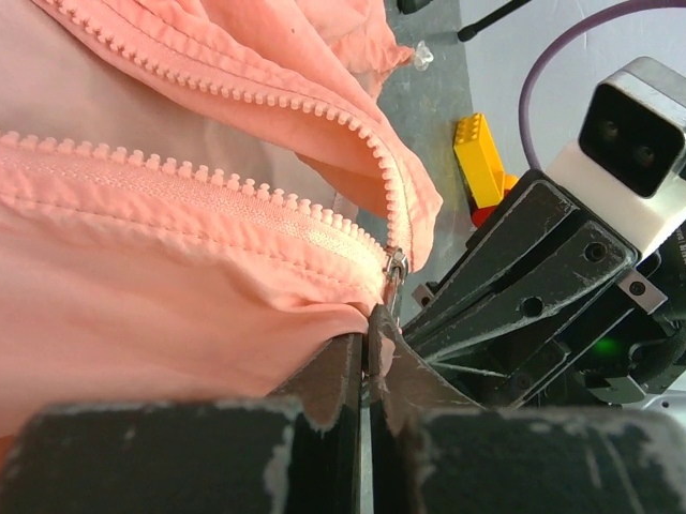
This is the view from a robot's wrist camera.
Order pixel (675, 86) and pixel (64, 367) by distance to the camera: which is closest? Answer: pixel (64, 367)
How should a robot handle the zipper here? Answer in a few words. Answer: Hold the fabric taut and pull gently.
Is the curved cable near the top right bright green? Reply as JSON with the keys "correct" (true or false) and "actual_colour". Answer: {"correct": false, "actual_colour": "purple"}
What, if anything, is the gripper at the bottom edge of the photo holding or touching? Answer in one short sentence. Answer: It is pinching the fabric near the end of the zipper.
